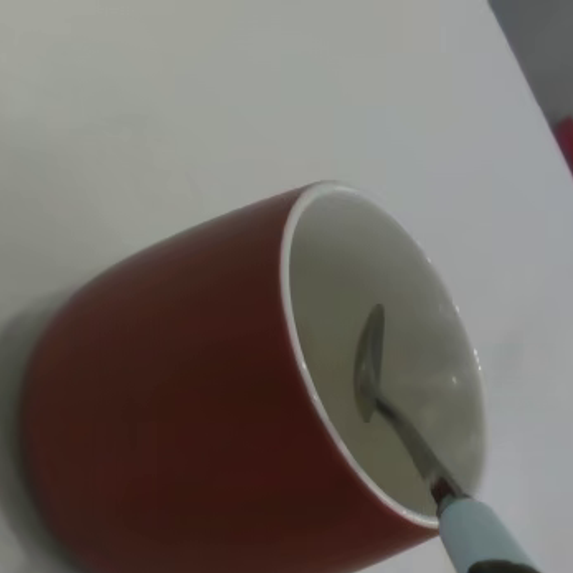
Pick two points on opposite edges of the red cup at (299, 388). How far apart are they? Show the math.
Real size ≈ 11.7 cm
Opposite edges: (34, 499), (458, 322)
Size in pixels = √((458 − 34)² + (499 − 322)²) = 459 px
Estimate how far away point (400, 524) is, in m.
0.213
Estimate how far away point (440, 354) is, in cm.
26.0
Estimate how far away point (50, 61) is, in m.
0.317
